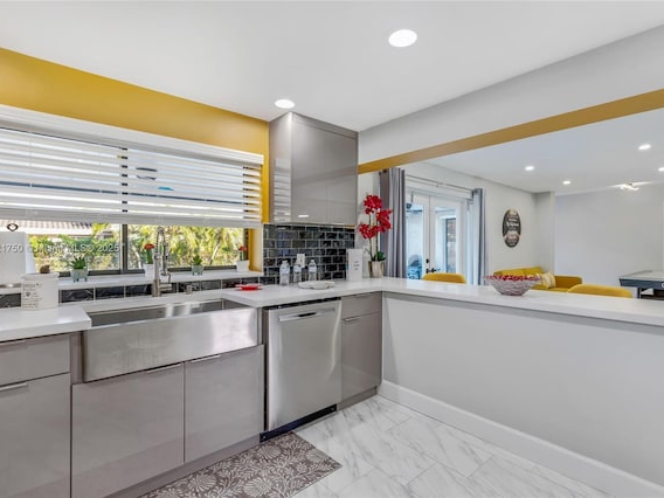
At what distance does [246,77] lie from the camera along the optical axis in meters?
2.21

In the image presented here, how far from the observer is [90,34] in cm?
178

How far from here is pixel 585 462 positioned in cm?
176

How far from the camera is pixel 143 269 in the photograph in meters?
2.53

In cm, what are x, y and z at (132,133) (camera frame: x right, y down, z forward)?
(-131, -76, 229)

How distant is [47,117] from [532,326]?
122 inches

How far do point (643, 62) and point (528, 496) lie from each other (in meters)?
2.30

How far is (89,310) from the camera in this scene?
204 cm

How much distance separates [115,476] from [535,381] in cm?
230

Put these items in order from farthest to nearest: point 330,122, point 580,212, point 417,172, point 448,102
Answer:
point 580,212
point 417,172
point 330,122
point 448,102

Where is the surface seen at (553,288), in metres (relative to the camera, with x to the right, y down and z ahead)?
(3.92, 0.69, 5.85)

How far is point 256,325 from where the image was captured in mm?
2187

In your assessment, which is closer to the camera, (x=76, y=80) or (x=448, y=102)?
(x=76, y=80)

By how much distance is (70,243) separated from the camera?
2.28 meters

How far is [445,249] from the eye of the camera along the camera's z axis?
5.42m

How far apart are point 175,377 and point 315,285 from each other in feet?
3.85

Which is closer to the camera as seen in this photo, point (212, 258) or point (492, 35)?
point (492, 35)

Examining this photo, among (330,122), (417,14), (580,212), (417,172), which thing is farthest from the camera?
(580,212)

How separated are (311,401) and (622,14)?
2789 mm

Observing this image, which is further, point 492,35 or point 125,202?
point 125,202

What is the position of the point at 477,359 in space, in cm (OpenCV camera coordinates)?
(99, 75, 225)

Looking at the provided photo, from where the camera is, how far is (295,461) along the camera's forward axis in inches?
79.3

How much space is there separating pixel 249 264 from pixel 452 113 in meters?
2.07
